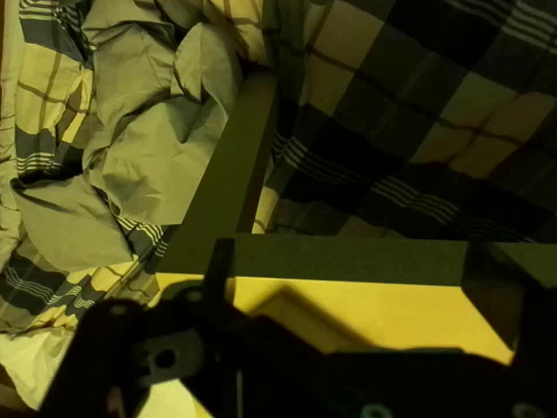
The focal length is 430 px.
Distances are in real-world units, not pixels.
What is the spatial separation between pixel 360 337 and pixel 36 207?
27.09 inches

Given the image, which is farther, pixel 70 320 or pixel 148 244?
pixel 70 320

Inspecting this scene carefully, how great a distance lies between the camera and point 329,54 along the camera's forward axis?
0.618 m

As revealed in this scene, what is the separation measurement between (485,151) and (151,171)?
1.719ft

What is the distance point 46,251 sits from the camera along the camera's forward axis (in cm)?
83.5

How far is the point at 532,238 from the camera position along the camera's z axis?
748mm

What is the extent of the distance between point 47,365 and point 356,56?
103.5 cm

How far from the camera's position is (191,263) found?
31.9cm

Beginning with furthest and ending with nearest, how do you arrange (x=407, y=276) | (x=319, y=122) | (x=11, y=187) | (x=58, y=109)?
(x=11, y=187)
(x=58, y=109)
(x=319, y=122)
(x=407, y=276)

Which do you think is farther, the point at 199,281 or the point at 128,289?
the point at 128,289

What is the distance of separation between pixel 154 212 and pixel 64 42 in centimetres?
29.7

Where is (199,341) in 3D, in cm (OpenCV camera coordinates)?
(-2.0, 3.3, 10.6)

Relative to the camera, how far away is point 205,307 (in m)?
0.110

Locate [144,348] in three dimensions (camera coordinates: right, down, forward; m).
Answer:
(-0.035, 0.036, 0.109)

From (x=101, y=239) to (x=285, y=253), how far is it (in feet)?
1.980

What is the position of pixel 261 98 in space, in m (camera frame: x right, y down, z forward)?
(-0.024, -0.151, 0.583)

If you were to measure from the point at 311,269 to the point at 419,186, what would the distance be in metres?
0.474

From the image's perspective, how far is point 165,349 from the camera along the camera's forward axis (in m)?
0.113

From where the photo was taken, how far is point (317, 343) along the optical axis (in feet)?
1.032

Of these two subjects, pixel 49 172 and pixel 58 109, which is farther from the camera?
pixel 49 172

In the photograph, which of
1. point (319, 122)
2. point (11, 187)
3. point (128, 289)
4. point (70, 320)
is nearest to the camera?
point (319, 122)

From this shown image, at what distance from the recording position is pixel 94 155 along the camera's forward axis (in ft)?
2.297

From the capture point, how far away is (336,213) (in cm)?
76.4
